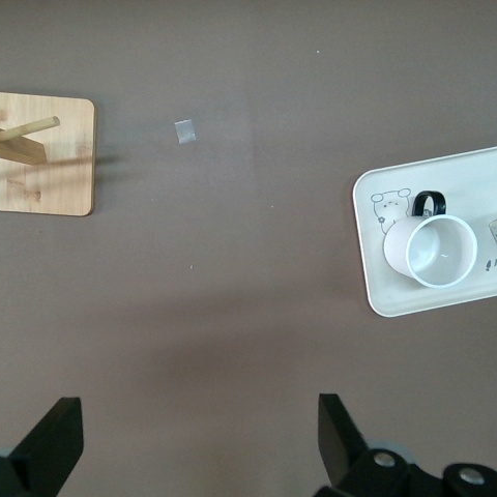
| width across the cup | 11.1cm |
